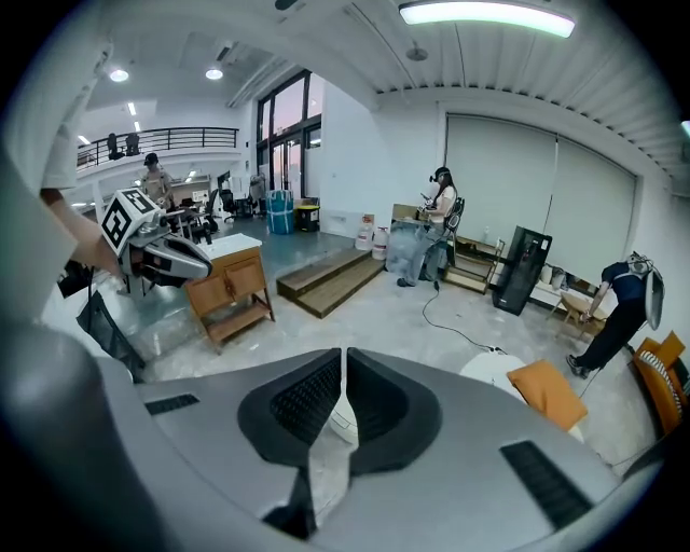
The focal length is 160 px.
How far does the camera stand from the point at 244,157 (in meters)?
4.905

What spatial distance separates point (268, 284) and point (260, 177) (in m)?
5.042

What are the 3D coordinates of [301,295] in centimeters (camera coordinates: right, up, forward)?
(-46.8, -24.9, 168.0)

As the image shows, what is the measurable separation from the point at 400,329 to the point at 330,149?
3494 mm

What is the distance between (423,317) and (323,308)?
3.339 feet

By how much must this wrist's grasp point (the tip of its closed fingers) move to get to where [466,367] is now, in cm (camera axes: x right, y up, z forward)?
(75.0, -53.2, 68.4)

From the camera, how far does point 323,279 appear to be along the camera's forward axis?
1.922 m

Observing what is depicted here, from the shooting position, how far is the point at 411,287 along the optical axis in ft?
6.883

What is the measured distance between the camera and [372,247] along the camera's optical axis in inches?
109.14

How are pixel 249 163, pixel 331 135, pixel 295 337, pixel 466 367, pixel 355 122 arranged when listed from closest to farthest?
pixel 466 367 < pixel 295 337 < pixel 355 122 < pixel 331 135 < pixel 249 163

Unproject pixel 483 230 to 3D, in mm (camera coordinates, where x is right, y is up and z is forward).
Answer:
(2079, 638, 2002)

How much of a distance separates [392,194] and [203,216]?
3.006 metres

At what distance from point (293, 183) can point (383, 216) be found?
3087 mm

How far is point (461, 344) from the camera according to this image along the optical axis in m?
1.227

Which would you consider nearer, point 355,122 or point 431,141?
point 431,141

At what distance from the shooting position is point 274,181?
187.17 inches

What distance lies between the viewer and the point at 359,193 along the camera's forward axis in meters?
2.891

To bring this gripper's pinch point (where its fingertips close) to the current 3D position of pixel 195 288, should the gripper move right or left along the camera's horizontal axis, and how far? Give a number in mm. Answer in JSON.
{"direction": "left", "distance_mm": 937}

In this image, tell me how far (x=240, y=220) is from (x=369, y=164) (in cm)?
490.6

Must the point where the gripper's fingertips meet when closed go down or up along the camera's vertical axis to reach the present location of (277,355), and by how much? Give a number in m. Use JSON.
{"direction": "down", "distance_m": 0.588}

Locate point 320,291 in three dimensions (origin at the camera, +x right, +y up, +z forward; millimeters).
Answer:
(-274, -211, 1768)

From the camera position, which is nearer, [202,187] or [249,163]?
[249,163]

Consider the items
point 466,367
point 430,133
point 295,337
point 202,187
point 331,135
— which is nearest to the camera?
point 466,367

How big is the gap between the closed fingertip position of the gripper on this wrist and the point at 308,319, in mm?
1501

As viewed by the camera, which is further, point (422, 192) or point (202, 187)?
point (202, 187)

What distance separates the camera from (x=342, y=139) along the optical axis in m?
2.684

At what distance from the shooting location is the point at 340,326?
1455 mm
